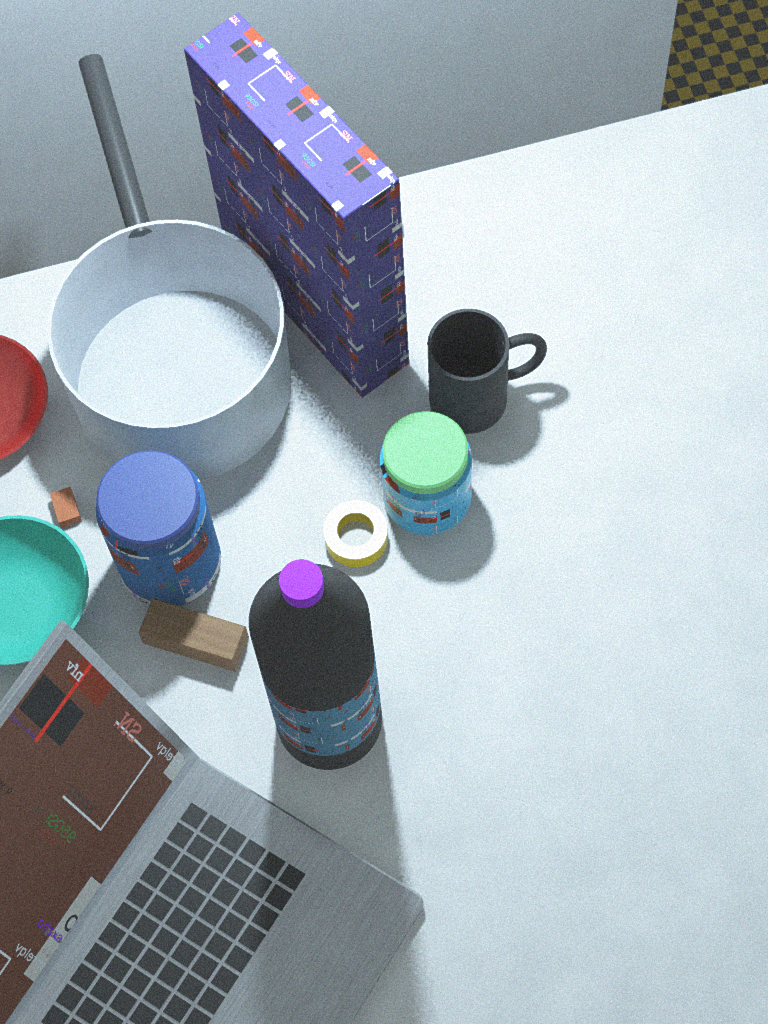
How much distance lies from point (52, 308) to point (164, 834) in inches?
17.79

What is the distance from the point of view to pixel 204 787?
5.285 ft

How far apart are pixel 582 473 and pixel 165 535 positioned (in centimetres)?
38.4

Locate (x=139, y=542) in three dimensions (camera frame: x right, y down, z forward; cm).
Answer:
(-19.3, 2.4, 156.4)

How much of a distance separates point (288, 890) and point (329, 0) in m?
0.944

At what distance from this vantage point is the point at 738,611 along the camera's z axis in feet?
5.471

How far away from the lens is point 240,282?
176.4 cm

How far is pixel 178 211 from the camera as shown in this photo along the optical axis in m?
2.300

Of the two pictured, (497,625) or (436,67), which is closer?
(497,625)

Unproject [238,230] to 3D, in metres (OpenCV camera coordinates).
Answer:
(-0.129, -0.249, 1.757)

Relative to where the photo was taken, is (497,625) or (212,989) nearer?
(212,989)

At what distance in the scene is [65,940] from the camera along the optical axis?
1559 millimetres

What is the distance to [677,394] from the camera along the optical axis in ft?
5.747

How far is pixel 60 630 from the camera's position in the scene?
1477 mm

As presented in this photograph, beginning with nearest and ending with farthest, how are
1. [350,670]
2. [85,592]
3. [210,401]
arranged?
[350,670], [85,592], [210,401]

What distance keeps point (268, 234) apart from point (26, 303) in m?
0.267

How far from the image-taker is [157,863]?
5.207 feet
